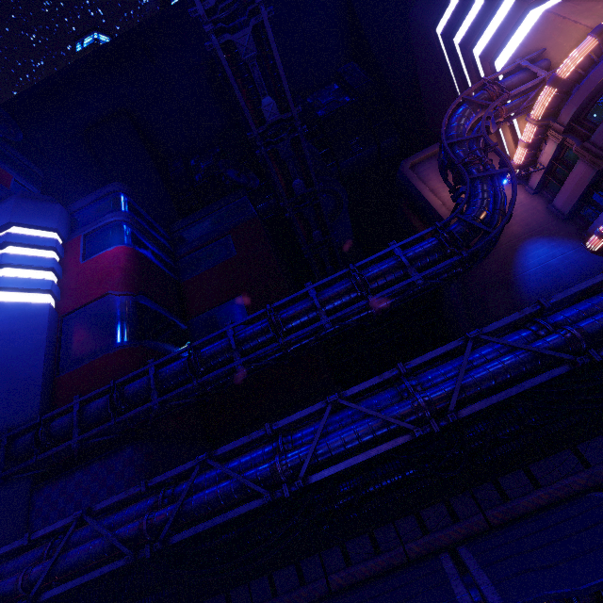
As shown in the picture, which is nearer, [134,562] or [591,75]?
[134,562]

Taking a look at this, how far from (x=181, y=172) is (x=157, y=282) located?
125 ft

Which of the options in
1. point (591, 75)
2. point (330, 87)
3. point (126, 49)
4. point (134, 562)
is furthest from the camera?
point (330, 87)

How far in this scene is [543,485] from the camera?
8898 millimetres

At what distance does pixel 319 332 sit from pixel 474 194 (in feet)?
37.2

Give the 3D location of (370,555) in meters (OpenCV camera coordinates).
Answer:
(2.14, 7.83, 9.30)

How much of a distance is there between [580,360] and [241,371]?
550 inches

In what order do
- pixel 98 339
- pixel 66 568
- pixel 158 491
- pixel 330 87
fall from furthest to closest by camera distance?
pixel 330 87 > pixel 98 339 > pixel 158 491 > pixel 66 568

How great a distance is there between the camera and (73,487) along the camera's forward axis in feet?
54.7

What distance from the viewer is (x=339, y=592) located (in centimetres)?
902

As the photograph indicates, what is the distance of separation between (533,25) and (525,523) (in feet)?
92.9

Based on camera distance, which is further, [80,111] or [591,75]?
[80,111]

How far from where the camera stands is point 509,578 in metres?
5.84

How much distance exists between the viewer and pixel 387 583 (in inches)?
313

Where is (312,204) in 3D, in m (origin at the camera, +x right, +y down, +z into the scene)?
(0.74, -6.59, 20.56)

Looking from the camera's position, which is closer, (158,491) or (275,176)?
(158,491)

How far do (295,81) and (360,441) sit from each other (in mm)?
66746

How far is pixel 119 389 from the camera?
679 inches

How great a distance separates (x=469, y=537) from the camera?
345 inches

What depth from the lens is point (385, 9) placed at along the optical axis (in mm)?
49219

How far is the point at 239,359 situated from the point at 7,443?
15.0m

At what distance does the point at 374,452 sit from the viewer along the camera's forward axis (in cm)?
927

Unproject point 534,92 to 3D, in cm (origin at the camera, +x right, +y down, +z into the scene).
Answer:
(1455, -1302, 1881)
